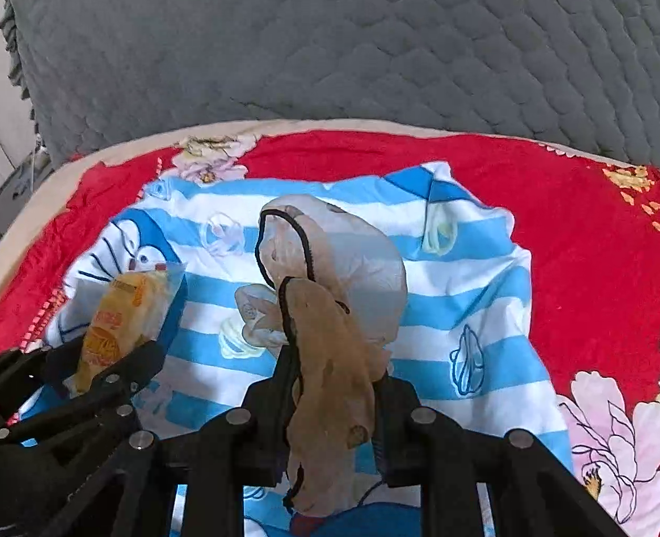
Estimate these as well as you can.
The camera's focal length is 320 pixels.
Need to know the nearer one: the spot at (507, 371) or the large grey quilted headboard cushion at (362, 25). The spot at (507, 371), it seems.
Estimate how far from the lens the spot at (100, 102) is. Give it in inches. I'd say 15.6 inches.
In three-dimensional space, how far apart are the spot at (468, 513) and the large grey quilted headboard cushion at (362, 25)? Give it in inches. Looks like 16.9 inches.
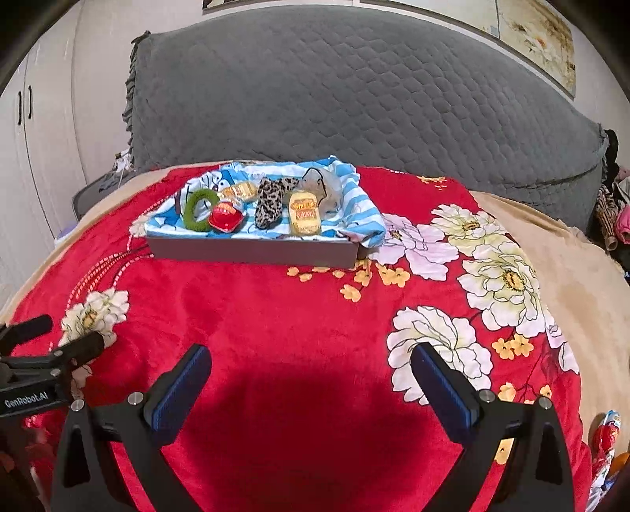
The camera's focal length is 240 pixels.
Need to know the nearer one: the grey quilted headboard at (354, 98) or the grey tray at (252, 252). The grey tray, it seems.
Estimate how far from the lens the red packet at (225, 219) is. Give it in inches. I'd say 12.7 inches.
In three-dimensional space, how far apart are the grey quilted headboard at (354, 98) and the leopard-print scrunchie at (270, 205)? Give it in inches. Looks like 19.0 inches.
